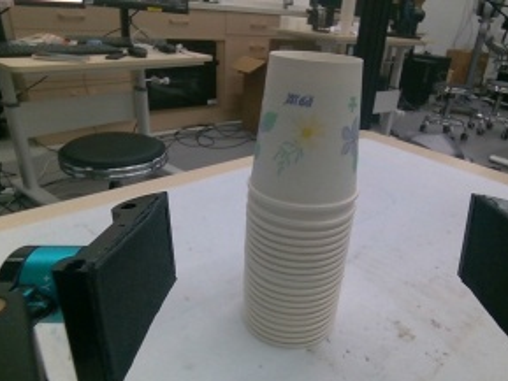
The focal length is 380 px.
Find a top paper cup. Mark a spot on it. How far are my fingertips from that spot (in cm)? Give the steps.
Where the fingertips would meet: pixel (315, 235), depth: about 11.4 cm
Top paper cup: pixel (304, 167), depth: about 21.5 cm
Ahead = object depth - fingertip depth = 21.5 - 11.4 = 10.1 cm
Right of the fingertips: about 0.3 cm
Down from the fingertips: about -3.1 cm
Straight-line distance = sqrt(ahead^2 + right^2 + down^2) = sqrt(10.1^2 + 0.3^2 + (-3.1)^2) = 10.6 cm
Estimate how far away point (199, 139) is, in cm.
261.1
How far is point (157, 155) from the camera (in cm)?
117.5
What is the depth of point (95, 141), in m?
1.209
